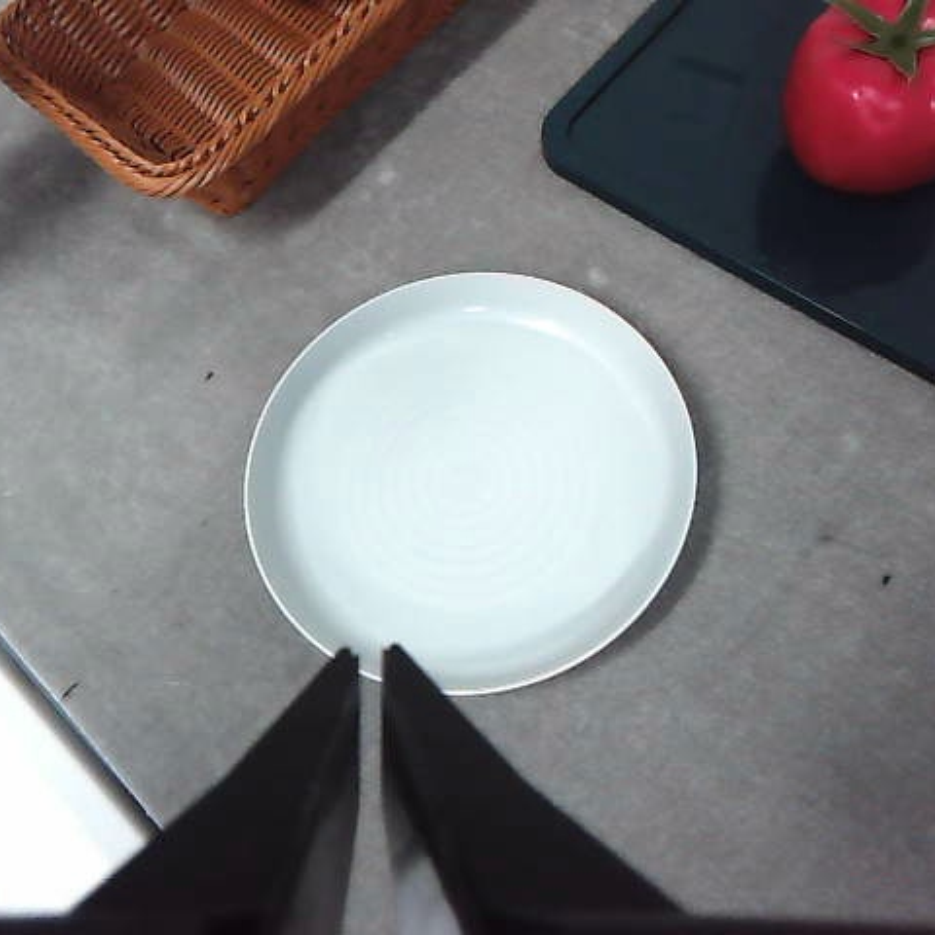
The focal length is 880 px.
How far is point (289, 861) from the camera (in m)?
0.07
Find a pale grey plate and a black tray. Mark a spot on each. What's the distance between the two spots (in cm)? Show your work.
Pale grey plate: at (468, 478), depth ≈ 37.1 cm
Black tray: at (702, 137), depth ≈ 40.3 cm
Gap in the image plane ≈ 19.0 cm
Depth gap = 40.3 − 37.1 = 3.2 cm
Straight-line distance = √(gap in the image plane² + depth gap²) = √(19.0² + 3.2²) = 19.3 cm
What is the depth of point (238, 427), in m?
0.41
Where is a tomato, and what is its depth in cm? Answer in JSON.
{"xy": [877, 96], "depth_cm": 32.0}
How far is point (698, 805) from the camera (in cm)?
30.9
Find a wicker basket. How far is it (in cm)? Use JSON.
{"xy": [197, 80], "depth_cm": 49.4}
